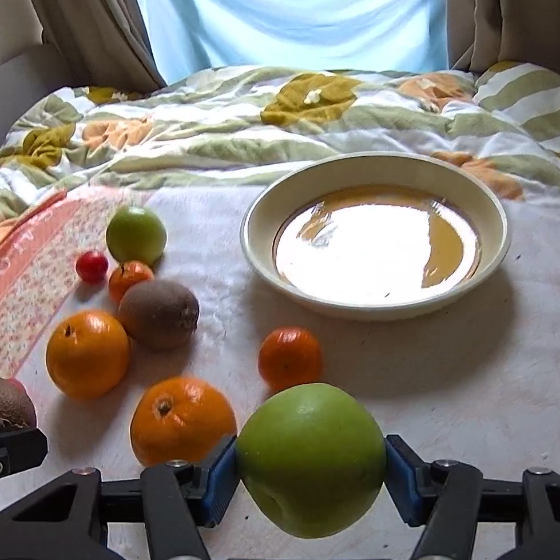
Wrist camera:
What is the depth value of the bowl at [376, 311]? Measure in metres. 0.240
Can you measure the green apple at [311, 460] to the bowl at [376, 311]? Measure in metres. 0.141
What's the range from the camera to the green apple at [311, 460]? Measure in metres. 0.114
Determine the physical width of the green apple at [311, 460]. Measure in metres. 0.045
